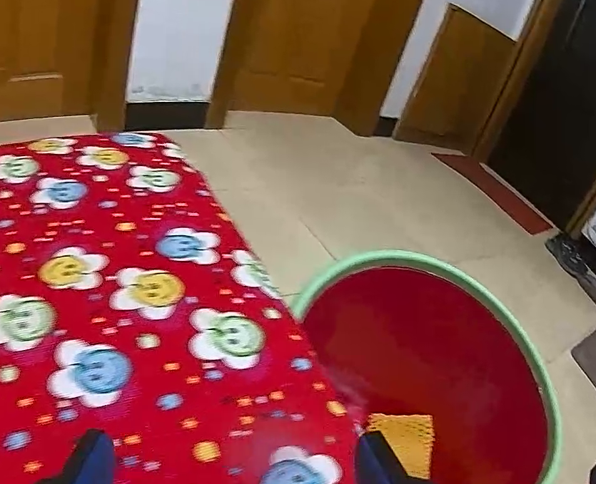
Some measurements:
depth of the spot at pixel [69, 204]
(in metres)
0.276
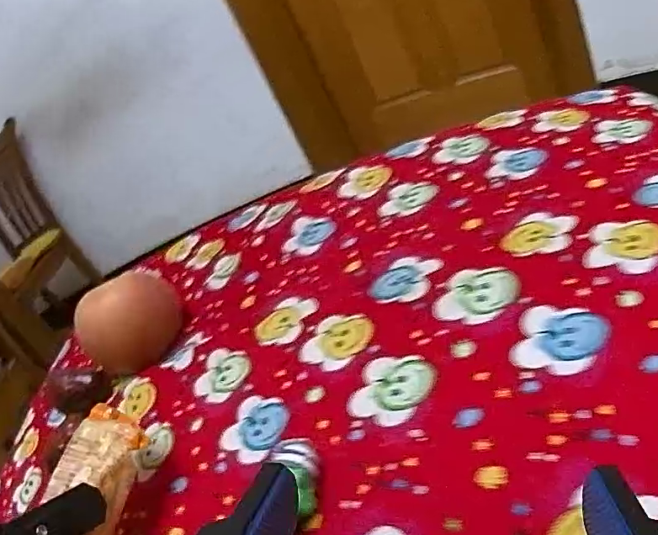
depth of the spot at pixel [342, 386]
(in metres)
0.233
